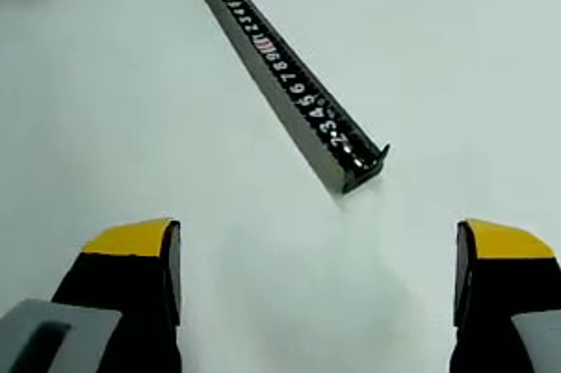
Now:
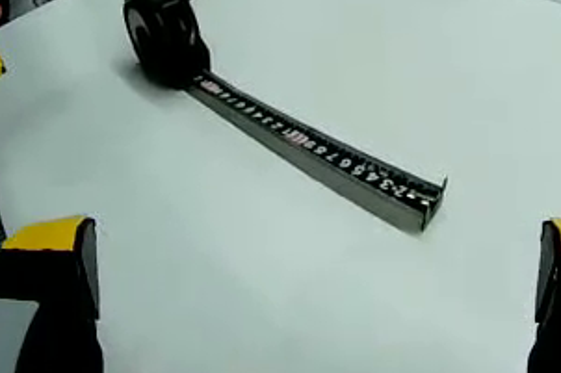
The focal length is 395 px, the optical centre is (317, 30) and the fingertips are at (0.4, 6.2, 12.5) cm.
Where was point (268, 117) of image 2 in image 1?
[248, 17]
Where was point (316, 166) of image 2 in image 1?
[269, 82]
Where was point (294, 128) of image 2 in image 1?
[266, 35]
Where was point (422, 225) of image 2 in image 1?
[344, 188]
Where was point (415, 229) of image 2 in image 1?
[336, 189]
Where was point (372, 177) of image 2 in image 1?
[317, 113]
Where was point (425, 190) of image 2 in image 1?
[363, 150]
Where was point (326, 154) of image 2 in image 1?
[282, 72]
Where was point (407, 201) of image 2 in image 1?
[339, 154]
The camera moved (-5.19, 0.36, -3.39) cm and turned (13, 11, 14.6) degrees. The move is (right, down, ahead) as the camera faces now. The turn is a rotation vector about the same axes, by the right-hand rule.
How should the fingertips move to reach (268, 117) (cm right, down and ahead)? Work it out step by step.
In image 1: (248, 17)
Lens distortion: small
Corrected for the turn = (248, 17) rotated by (-13, -11, -14.6) degrees = (175, 138)
Parallax in x = 175 − 268 = -93 px
Pixels from centre = 175 − 317 = -142 px
Depth = (focal length × move right − pixels from centre × move ahead) / parallax = (395 × (-5.19) − (-142) × (-3.39)) / (-93) = (-2050.05 − 481.38) / (-93) = -2531.43 / (-93) = 27.2 cm
Right of the camera ≈ -3.4 cm
Down from the camera ≈ 6.2 cm
Offset = (right, down, depth) − fingertips = (-3.4, 6.2, 27.2) − (0.4, 6.2, 12.5) = (-3.8, 0.0, 14.7) cm
Would closing now pinch that exact spot? no
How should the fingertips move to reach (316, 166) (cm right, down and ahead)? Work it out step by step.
In image 1: (269, 82)
Lens distortion: small
Corrected for the turn = (269, 82) rotated by (-13, -11, -14.6) degrees = (213, 203)
Parallax in x = 213 − 316 = -103 px
Pixels from centre = 213 − 317 = -104 px
Depth = (focal length × move right − pixels from centre × move ahead) / parallax = (395 × (-5.19) − (-104) × (-3.39)) / (-103) = (-2050.05 − 352.56) / (-103) = -2402.61 / (-103) = 23.3 cm
Right of the camera ≈ 0.0 cm
Down from the camera ≈ 8.4 cm
Offset = (right, down, depth) − fingertips = (0.0, 8.4, 23.3) − (0.4, 6.2, 12.5) = (-0.4, 2.2, 10.8) cm
Would closing now pinch that exact spot? no
